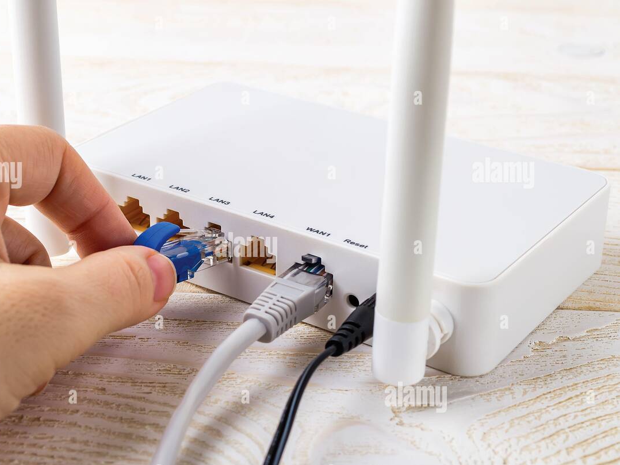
depth reading for the white router casing (cm):
40
more remote of point <308, 422> and point <220, 140>:
point <220, 140>
point <220, 140> to point <389, 349> dist (cm):
13
front-most of point <389, 349>, the blue rj45 connector:
point <389, 349>
depth reading for point <515, 288> (cm):
37
dist the blue rj45 connector at <186, 246> to the white router casing at <343, 203> (cm):
5
